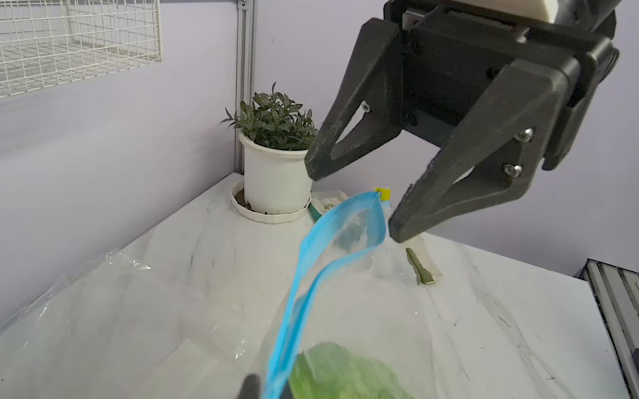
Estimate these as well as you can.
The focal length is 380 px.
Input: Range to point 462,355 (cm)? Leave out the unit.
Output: 53.8
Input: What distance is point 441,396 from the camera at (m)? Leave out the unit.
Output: 0.479
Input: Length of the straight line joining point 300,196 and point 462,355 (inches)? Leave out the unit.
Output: 14.2
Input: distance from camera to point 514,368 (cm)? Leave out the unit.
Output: 53.3
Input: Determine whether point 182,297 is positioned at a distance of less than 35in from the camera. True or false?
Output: True.
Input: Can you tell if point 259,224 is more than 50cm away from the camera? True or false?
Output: True.
